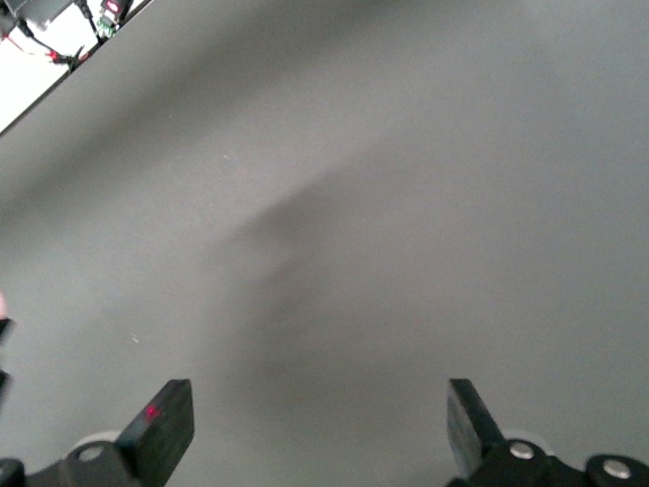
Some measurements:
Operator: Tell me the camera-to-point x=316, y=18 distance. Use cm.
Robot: 57.9 centimetres.
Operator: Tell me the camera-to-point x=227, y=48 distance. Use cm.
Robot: 62.3 centimetres.
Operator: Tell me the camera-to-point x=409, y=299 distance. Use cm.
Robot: 64.2 centimetres.
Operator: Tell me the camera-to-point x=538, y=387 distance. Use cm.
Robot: 62.0 centimetres.
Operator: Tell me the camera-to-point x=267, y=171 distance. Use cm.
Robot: 65.4 centimetres.
